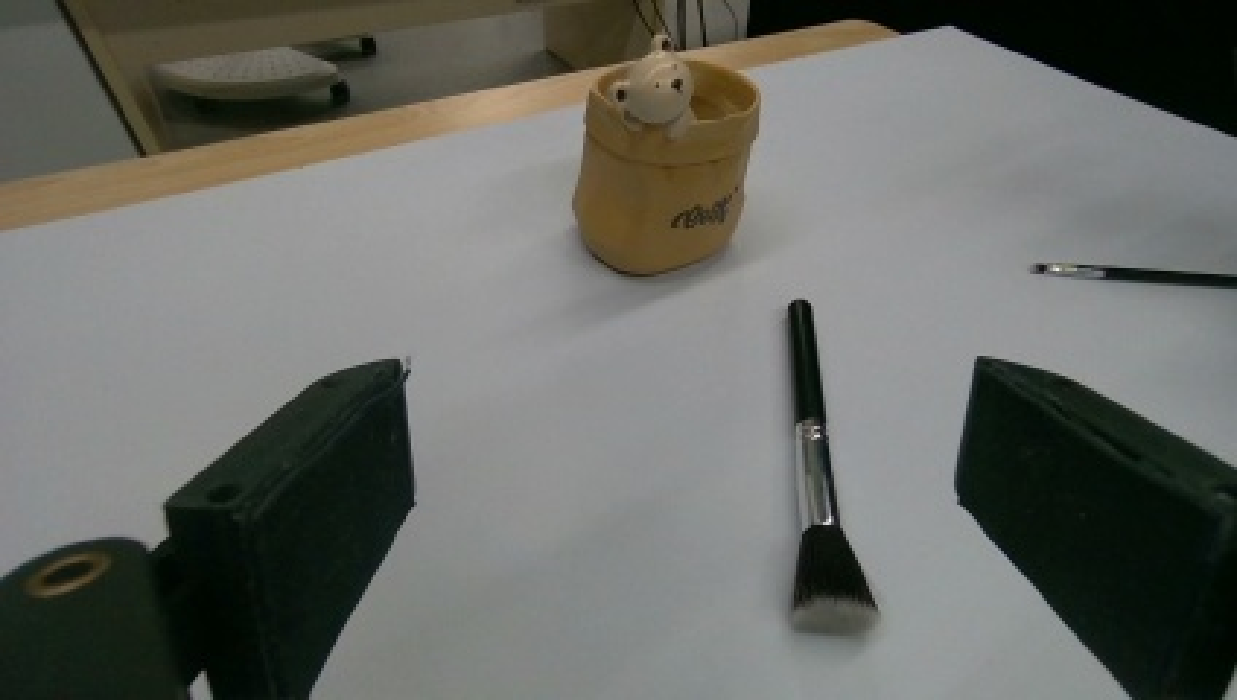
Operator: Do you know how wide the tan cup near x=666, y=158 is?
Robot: 7.5 cm.
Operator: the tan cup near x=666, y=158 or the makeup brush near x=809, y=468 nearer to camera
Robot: The makeup brush.
